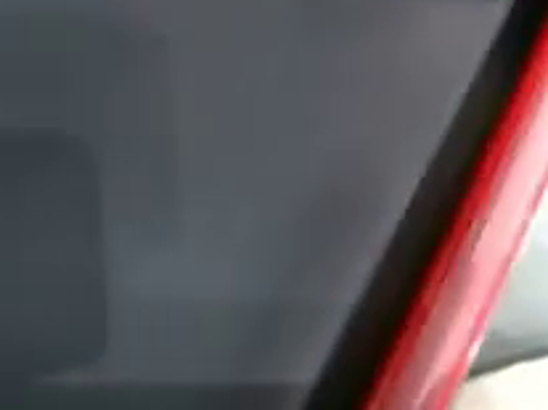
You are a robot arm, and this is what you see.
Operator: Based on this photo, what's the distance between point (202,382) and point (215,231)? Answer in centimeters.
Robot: ~2.6 cm
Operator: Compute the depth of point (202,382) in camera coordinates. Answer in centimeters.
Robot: ~14.3 cm
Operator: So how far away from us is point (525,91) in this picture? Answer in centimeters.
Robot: ~17.1 cm
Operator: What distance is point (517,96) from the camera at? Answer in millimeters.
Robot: ~170 mm
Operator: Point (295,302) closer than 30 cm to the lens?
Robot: yes
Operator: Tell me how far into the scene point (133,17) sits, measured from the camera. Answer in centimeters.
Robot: ~16.4 cm
